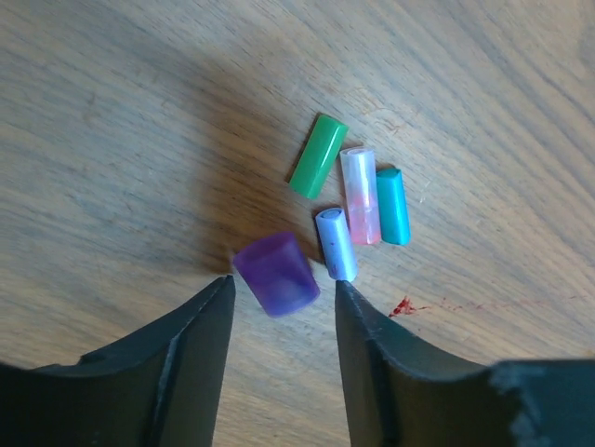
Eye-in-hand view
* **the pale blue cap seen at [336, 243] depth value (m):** 0.149
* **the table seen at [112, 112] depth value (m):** 0.128
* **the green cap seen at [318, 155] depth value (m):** 0.136
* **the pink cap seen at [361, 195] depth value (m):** 0.143
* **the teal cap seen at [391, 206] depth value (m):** 0.146
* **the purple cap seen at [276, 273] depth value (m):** 0.146
